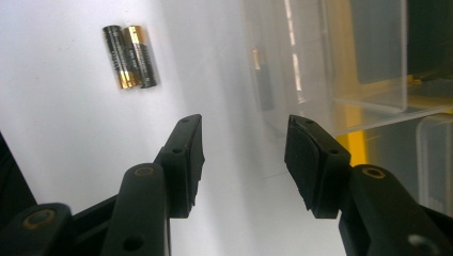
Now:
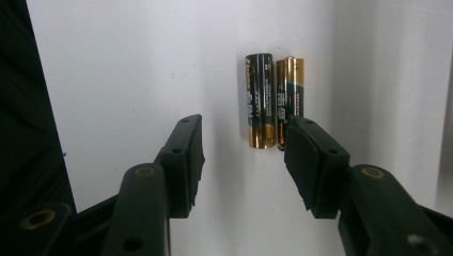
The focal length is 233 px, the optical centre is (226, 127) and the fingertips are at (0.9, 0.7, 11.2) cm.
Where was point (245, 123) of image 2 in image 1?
[114, 74]
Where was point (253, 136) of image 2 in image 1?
[120, 81]
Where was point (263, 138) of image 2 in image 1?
[126, 81]
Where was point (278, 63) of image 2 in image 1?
[124, 30]
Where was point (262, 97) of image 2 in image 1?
[118, 54]
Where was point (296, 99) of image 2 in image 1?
[138, 52]
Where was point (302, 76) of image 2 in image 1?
[142, 37]
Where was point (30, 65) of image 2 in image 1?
out of view
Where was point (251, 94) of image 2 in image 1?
[111, 53]
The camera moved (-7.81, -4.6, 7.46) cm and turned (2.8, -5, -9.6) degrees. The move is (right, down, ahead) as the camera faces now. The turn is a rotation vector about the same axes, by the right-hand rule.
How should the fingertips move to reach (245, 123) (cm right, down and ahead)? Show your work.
In image 1: (114, 74)
Lens distortion: small
Without the rotation = (114, 74) rotated by (-2.8, 5, 9.6) degrees = (148, 72)
Disparity in x = 148 − 245 = -97 px
Pixels from centre = 148 − 226 = -78 px
Depth = (focal length × move right − pixels from centre × move ahead) ÷ disparity = (233 × (-7.81) − (-78) × 7.46) ÷ (-97) = (-1819.73 − (-581.88)) ÷ (-97) = -1237.85 ÷ (-97) = 12.8 cm
Right of the camera = (x − centre x) × depth ÷ focal length = (245 − 226) × 12.8 ÷ 233 = 1.0 cm
Down from the camera = (y − centre y) × depth ÷ focal length = (123 − 127) × 12.8 ÷ 233 = -0.2 cm
Offset = (right, down, depth) − fingertips = (1.0, -0.2, 12.8) − (0.9, 0.7, 11.2) = (0.1, -0.9, 1.6) cm
Would the fingertips close on that exact spot? no
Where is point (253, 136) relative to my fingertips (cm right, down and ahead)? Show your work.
In image 1: (120, 81)
Lens distortion: small
Without the rotation = (120, 81) rotated by (-2.8, 5, 9.6) degrees = (152, 79)
Disparity in x = 152 − 253 = -101 px
Pixels from centre = 152 − 226 = -74 px
Depth = (focal length × move right − pixels from centre × move ahead) ÷ disparity = (233 × (-7.81) − (-74) × 7.46) ÷ (-101) = (-1819.73 − (-552.04)) ÷ (-101) = -1267.69 ÷ (-101) = 12.6 cm
Right of the camera = (x − centre x) × depth ÷ focal length = (253 − 226) × 12.6 ÷ 233 = 1.5 cm
Down from the camera = (y − centre y) × depth ÷ focal length = (136 − 127) × 12.6 ÷ 233 = 0.5 cm
Offset = (right, down, depth) − fingertips = (1.5, 0.5, 12.6) − (0.9, 0.7, 11.2) = (0.6, -0.2, 1.4) cm
Would the fingertips close on that exact spot? maybe
